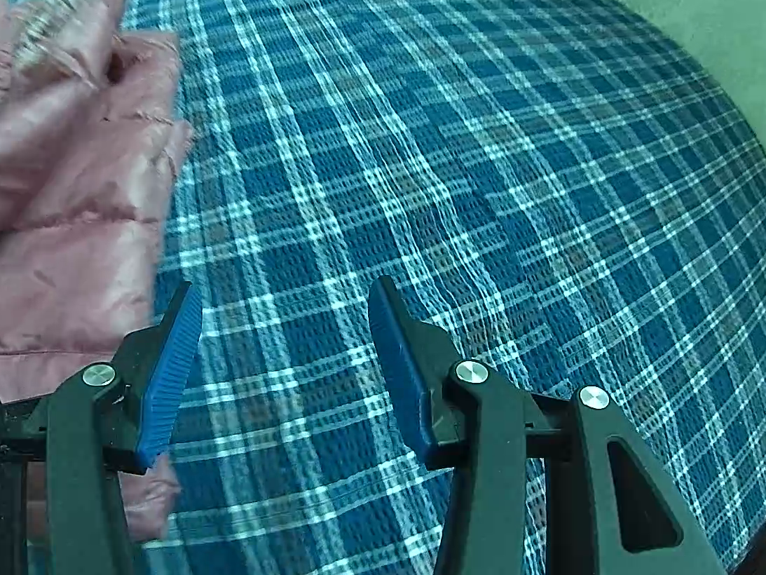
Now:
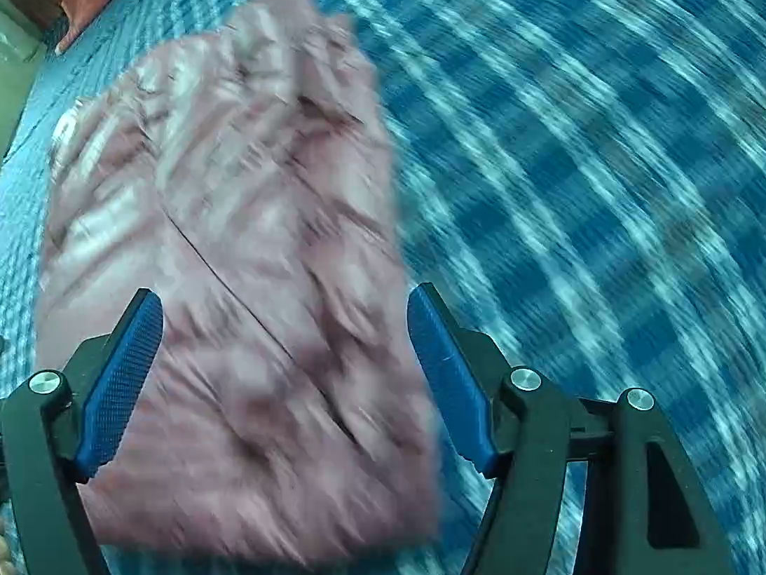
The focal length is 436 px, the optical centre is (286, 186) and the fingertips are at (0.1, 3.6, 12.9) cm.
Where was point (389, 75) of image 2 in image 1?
[243, 104]
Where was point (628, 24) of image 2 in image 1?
[486, 150]
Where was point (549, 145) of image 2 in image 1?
[377, 227]
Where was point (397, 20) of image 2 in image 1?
[271, 62]
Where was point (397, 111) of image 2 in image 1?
[238, 138]
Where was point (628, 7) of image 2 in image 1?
[493, 136]
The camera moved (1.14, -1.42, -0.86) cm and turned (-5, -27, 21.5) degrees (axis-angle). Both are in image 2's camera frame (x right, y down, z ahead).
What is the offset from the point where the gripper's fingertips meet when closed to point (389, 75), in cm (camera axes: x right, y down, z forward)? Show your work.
In image 1: (243, 104)
Lens distortion: too large to triangulate
Depth ≈ 27.4 cm
Right of the camera ≈ 6.7 cm
Down from the camera ≈ -7.3 cm
From the fingertips = (right, down, depth) - fingertips = (6.7, -7.3, 27.4) - (0.1, 3.6, 12.9) = (6.6, -10.9, 14.5) cm
If I closed now, would that point be between the fingertips? no
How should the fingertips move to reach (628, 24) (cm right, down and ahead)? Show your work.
In image 1: (486, 150)
Lens distortion: too large to triangulate
Depth ≈ 17.5 cm
Right of the camera ≈ 19.2 cm
Down from the camera ≈ -9.0 cm
From the fingertips = (right, down, depth) - fingertips = (19.2, -9.0, 17.5) - (0.1, 3.6, 12.9) = (19.1, -12.6, 4.6) cm
If I closed now, would that point be between the fingertips? no
